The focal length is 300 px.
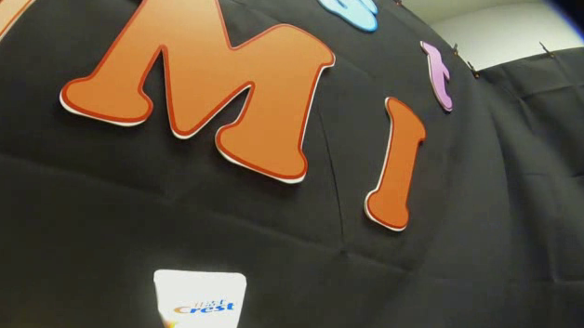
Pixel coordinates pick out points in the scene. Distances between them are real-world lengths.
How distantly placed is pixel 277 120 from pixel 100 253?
1.130 feet

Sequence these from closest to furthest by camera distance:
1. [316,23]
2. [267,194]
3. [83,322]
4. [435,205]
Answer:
[83,322], [267,194], [316,23], [435,205]

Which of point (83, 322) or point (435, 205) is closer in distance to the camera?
point (83, 322)

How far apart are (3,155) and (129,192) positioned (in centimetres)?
18.7

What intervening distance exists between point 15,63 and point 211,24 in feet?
1.00

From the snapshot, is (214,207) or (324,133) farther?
(324,133)

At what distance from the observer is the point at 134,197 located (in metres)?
0.34

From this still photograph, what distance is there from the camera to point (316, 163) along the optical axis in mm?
518

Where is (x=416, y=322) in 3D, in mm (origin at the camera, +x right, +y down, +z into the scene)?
(361, 426, 636)

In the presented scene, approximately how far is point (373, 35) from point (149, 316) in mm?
849

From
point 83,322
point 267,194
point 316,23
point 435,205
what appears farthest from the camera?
point 435,205

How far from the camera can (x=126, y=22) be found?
36.2cm

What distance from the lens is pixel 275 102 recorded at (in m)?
0.48

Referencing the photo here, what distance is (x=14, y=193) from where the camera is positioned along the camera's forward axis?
251mm

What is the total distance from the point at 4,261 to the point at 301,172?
0.47 m

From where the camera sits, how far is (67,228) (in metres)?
0.29

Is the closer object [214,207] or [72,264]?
[72,264]

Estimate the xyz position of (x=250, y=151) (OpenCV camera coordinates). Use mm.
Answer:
(-60, -21, 444)

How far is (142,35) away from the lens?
37.0cm

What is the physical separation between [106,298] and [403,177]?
0.64 m

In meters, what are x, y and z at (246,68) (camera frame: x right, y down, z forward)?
(-0.061, -0.177, 0.457)

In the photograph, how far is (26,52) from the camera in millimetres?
271

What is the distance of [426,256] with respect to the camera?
706 millimetres
